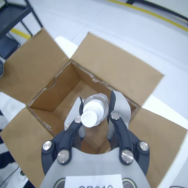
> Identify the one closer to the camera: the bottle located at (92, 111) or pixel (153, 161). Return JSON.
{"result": "bottle located at (92, 111)"}
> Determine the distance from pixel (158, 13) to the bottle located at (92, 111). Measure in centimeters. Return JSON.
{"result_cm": 231.5}
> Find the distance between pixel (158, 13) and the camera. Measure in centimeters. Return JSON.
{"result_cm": 136.6}
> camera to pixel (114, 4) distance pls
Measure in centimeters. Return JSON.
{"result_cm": 152.4}
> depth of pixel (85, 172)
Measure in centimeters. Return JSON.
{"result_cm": 5.2}
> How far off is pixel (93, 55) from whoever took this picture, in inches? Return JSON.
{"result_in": 11.9}
